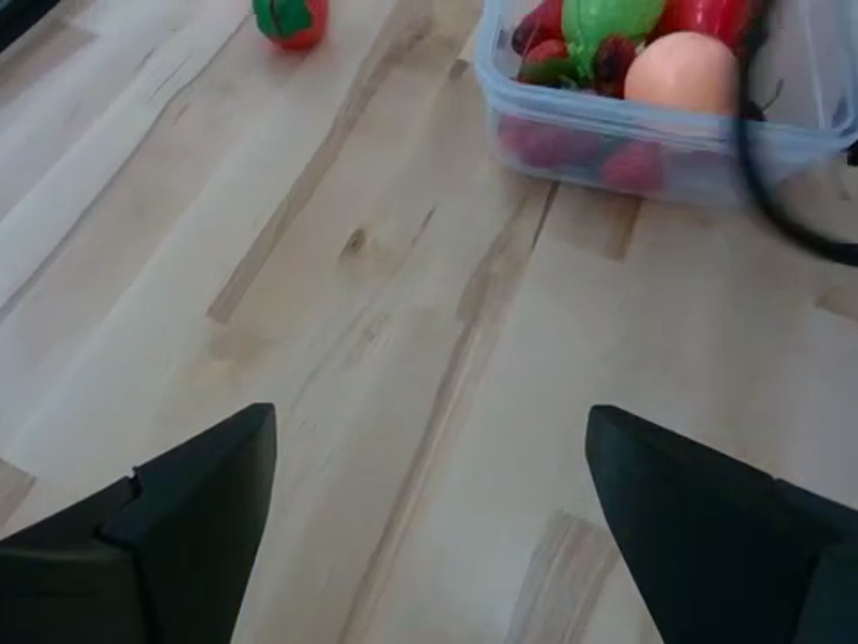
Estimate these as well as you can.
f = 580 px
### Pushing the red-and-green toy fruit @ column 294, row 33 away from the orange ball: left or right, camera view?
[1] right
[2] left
[2]

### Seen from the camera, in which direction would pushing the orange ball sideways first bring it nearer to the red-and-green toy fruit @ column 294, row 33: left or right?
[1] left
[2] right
[1]

